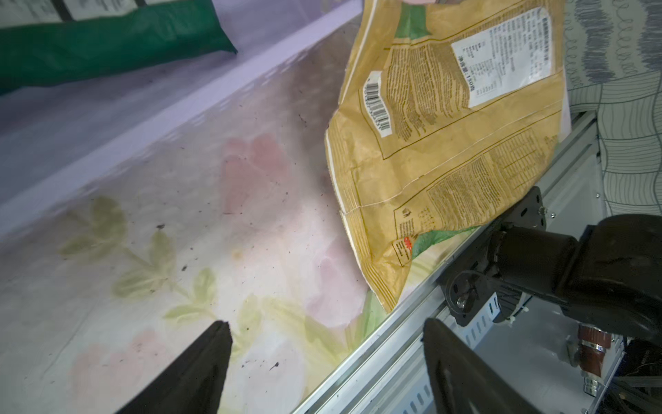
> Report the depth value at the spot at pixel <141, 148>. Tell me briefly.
Measured from the camera, the spot at pixel <141, 148> is 7.2 cm away.
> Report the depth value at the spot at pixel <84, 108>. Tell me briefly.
Measured from the camera, the spot at pixel <84, 108> is 12.4 cm away.
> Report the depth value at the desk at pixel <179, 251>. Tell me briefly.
Measured from the camera, the desk at pixel <179, 251> is 14.9 cm away.
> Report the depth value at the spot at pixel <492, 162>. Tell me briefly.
Measured from the camera, the spot at pixel <492, 162> is 21.4 cm away.
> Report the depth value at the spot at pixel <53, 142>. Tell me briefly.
Measured from the camera, the spot at pixel <53, 142> is 12.0 cm away.
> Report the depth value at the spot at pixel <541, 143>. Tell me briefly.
Measured from the camera, the spot at pixel <541, 143> is 23.2 cm away.
